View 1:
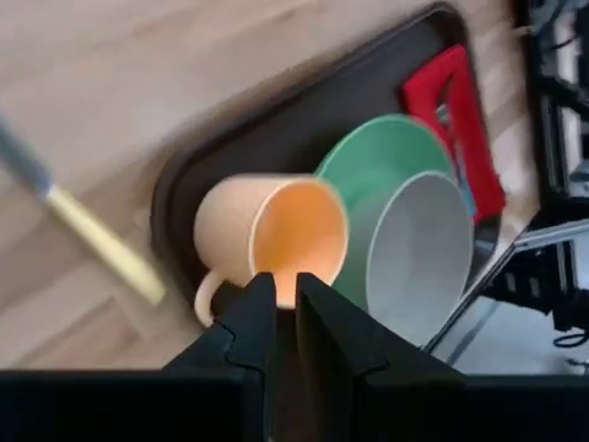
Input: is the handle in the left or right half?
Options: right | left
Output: left
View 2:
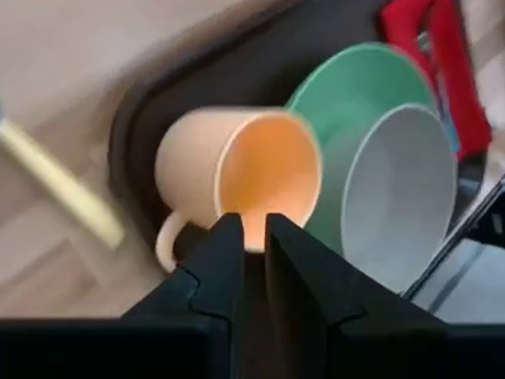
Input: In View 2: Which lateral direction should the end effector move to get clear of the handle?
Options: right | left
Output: right
